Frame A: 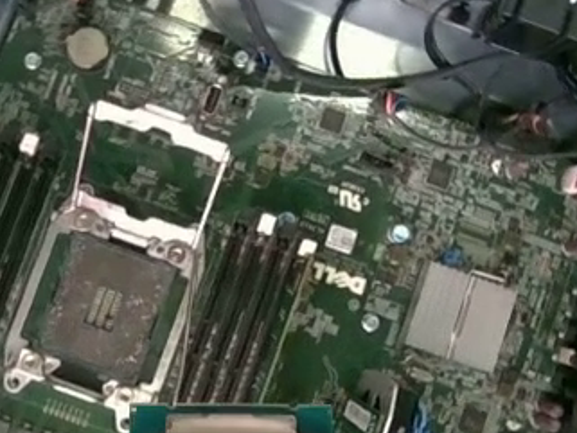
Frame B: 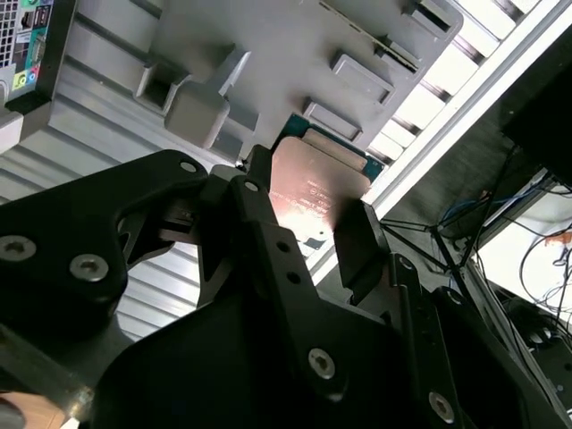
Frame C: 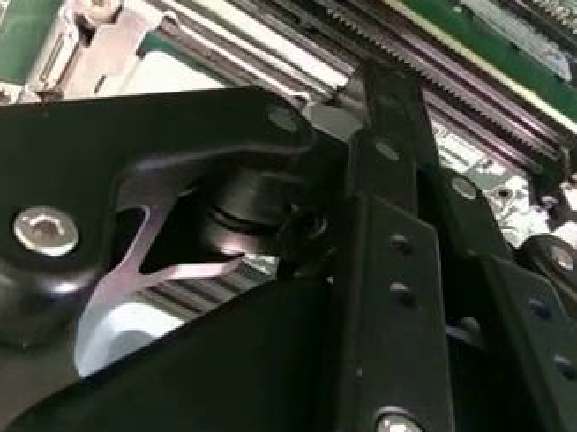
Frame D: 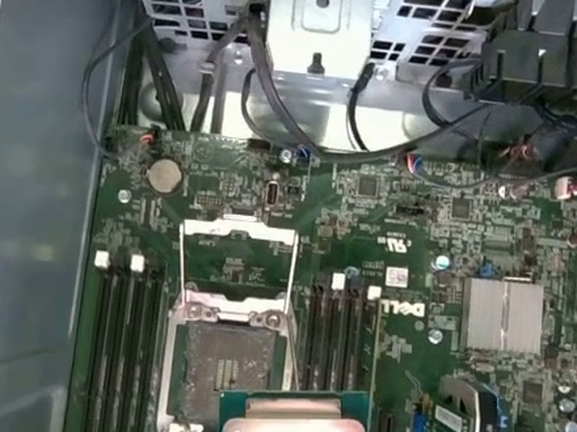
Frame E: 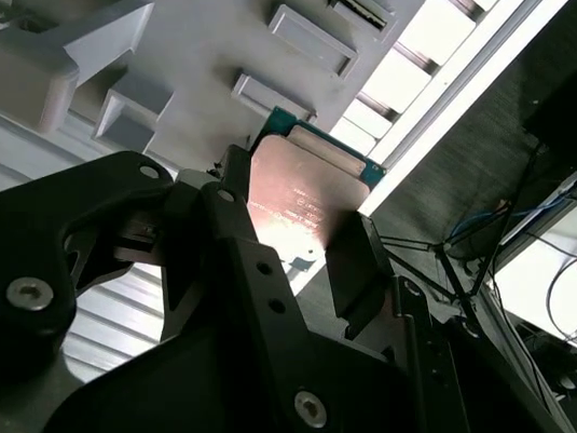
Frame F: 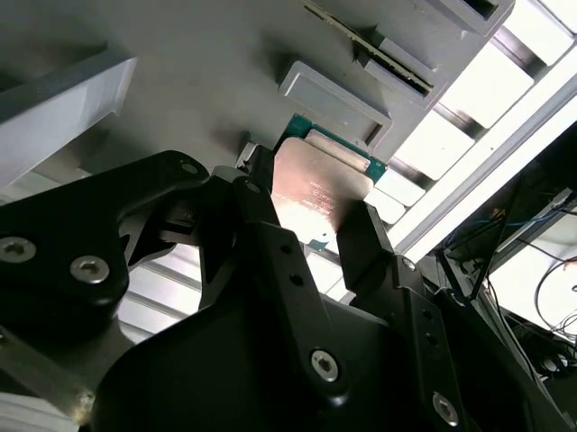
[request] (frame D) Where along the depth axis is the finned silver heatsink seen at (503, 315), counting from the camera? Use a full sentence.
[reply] The finned silver heatsink seen at (503, 315) is at a depth of 30.3 cm.
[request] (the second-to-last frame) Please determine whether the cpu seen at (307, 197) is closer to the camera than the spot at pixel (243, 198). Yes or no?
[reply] no
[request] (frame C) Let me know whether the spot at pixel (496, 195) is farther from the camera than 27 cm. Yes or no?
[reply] no
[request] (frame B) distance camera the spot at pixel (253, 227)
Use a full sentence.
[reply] Seen from the camera, the spot at pixel (253, 227) lies at a depth of 8.8 cm.
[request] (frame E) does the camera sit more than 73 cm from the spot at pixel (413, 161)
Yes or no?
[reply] no
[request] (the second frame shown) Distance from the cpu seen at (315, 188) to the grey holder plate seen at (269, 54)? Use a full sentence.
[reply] Measured point to point, the grey holder plate seen at (269, 54) and the cpu seen at (315, 188) are 20.3 cm apart.
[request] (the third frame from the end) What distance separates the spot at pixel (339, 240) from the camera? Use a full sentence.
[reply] The spot at pixel (339, 240) has a depth from the camera of 31.3 cm.
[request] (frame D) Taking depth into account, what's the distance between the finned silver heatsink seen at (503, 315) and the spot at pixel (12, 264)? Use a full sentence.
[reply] A straight line from the finned silver heatsink seen at (503, 315) to the spot at pixel (12, 264) would be 25.9 cm long.
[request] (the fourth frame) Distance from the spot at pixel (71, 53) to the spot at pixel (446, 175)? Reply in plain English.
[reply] Straight-line distance, the spot at pixel (446, 175) to the spot at pixel (71, 53): 22.1 cm.
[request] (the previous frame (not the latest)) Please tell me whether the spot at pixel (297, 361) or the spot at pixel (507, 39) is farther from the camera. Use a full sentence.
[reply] Looking at the spot at pixel (297, 361) and the spot at pixel (507, 39), the one further back is the spot at pixel (507, 39).
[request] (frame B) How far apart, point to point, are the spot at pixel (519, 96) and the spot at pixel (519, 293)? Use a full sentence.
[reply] A string stretched from the spot at pixel (519, 96) to the spot at pixel (519, 293) would measure 81.7 cm.
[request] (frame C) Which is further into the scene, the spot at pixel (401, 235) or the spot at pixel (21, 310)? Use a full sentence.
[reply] Of the two, the spot at pixel (401, 235) and the spot at pixel (21, 310), the farther is the spot at pixel (401, 235).
